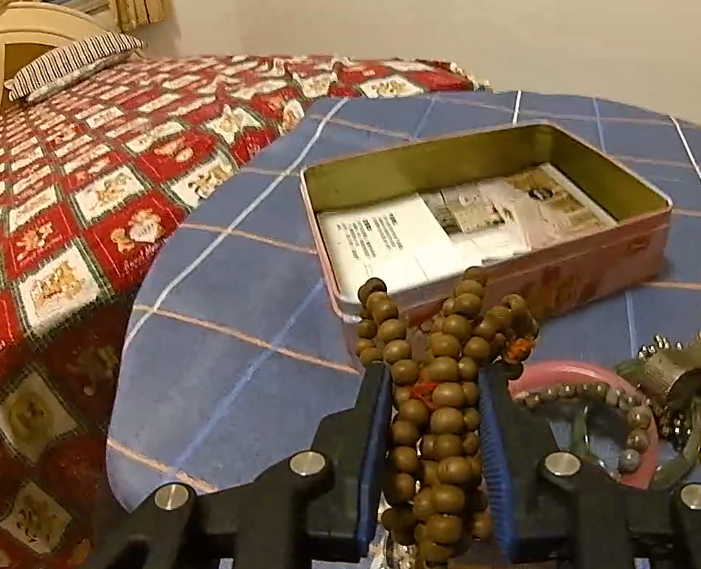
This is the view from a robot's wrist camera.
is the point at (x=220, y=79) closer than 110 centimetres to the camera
Yep

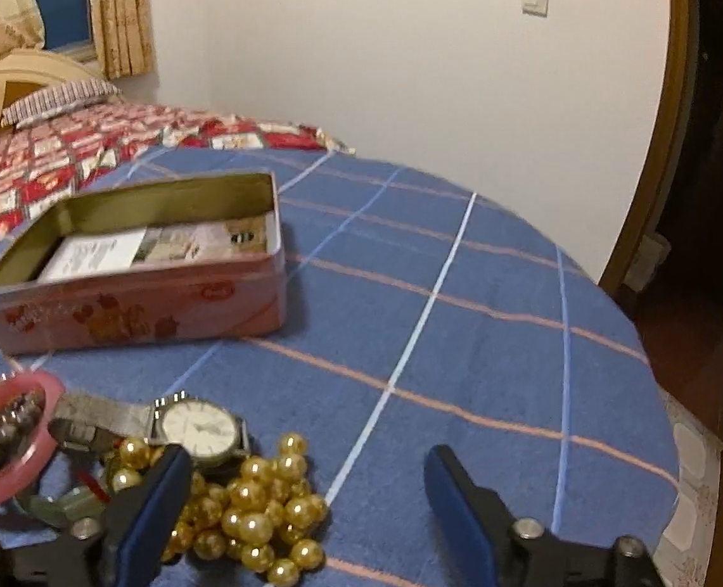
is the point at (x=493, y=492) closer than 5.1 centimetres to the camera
Nope

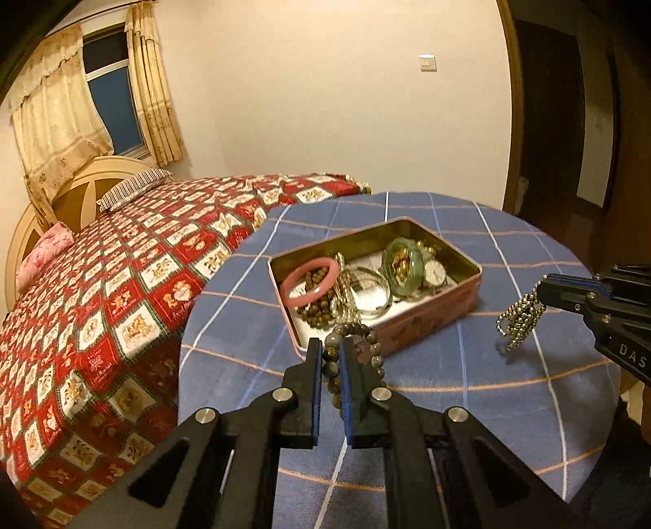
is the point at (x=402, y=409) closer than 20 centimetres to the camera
Yep

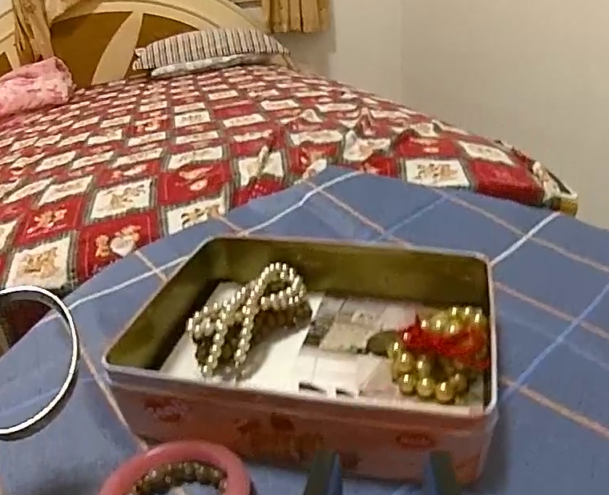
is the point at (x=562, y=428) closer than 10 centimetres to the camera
Nope

